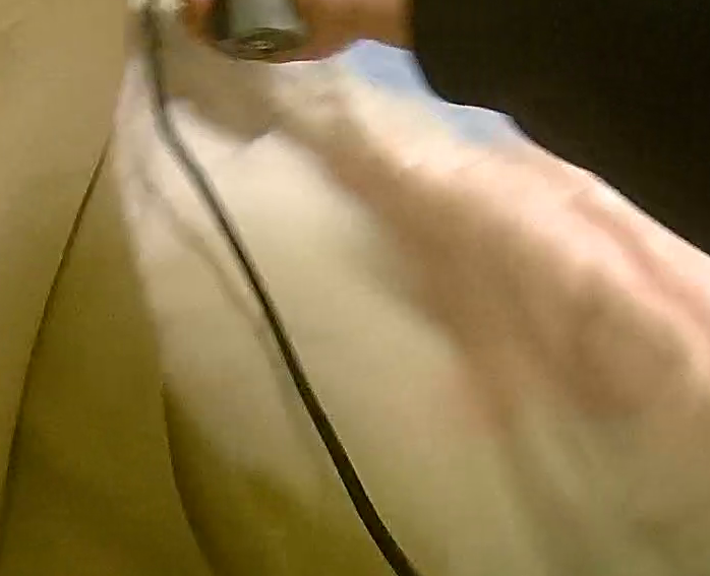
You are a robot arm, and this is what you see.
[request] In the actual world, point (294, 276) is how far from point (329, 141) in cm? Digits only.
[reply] 11.8
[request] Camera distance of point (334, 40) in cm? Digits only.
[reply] 29.7
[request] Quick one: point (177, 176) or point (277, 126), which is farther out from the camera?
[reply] point (277, 126)
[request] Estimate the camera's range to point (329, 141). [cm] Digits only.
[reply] 36.9
